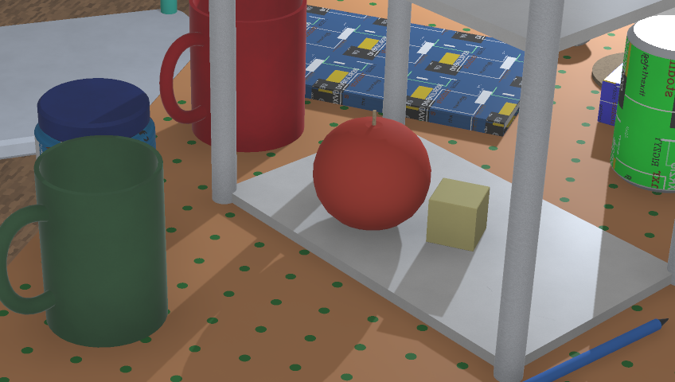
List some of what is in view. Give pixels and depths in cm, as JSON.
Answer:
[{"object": "cube", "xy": [458, 214], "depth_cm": 95.9}]

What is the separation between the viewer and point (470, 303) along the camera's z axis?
0.915 meters

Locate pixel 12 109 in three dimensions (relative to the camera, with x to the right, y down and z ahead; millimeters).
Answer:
(-478, -120, 2176)

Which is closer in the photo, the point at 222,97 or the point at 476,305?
the point at 476,305

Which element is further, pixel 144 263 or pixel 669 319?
pixel 669 319

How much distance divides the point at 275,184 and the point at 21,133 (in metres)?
1.148

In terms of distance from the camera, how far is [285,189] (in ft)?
3.393

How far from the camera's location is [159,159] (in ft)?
2.839

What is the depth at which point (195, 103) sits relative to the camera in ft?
3.621

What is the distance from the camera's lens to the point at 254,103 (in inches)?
42.47

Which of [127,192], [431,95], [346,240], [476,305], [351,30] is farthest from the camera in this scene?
[351,30]

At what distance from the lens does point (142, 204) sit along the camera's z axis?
84.3 cm

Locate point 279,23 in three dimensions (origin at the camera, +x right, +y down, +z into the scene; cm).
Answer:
(-4.1, -12.0, 105.6)

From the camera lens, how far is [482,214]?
3.196 ft

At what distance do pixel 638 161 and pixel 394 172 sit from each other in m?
0.208

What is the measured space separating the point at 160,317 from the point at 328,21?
1.527ft

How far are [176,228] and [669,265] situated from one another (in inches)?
12.85

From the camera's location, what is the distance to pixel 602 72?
123.1cm
